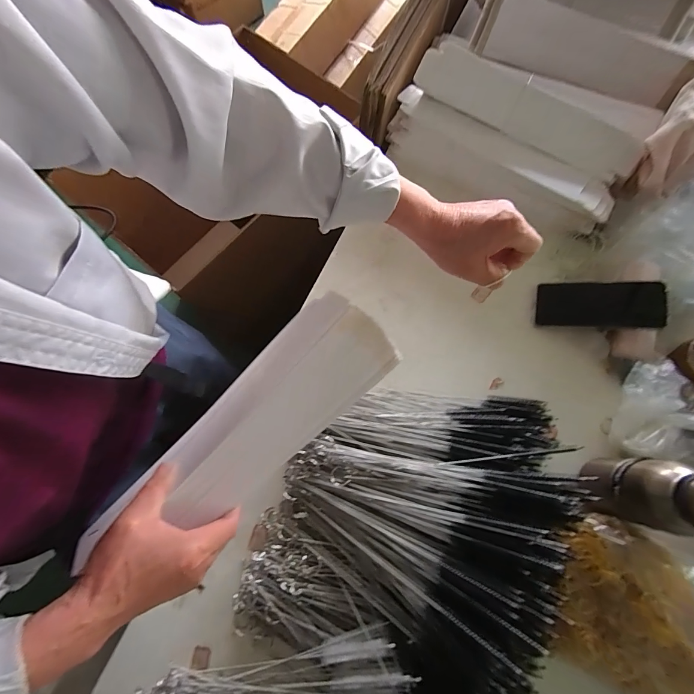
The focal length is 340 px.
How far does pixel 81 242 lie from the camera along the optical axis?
0.21 meters

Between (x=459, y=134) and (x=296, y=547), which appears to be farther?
(x=459, y=134)

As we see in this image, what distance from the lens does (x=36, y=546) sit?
1.307ft

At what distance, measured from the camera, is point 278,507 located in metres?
0.48

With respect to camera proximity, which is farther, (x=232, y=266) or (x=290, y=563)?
(x=232, y=266)

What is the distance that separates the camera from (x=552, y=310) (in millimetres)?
543

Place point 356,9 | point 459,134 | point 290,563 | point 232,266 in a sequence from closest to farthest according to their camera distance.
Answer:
point 290,563
point 459,134
point 232,266
point 356,9

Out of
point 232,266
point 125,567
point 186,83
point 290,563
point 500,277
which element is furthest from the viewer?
point 232,266

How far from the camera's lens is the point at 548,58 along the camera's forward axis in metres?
0.61

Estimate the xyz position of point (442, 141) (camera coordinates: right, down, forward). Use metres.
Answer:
(0.162, -0.349, 0.584)

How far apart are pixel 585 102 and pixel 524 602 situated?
27.34 inches

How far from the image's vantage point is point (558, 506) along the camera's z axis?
14.78 inches

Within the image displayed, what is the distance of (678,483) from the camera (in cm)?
36.5

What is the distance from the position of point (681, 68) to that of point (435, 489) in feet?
2.40

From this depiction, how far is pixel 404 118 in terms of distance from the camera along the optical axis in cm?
58.5

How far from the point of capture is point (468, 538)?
38.5 cm

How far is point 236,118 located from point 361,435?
37.7 centimetres

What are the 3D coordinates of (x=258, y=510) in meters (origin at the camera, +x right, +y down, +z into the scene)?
(-0.124, 0.229, 0.482)

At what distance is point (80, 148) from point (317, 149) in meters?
0.17

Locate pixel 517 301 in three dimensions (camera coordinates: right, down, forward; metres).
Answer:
(0.283, -0.075, 0.570)

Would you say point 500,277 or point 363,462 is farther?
point 363,462

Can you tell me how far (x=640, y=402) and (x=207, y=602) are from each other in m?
0.64

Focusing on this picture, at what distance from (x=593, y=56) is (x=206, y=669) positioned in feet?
3.50
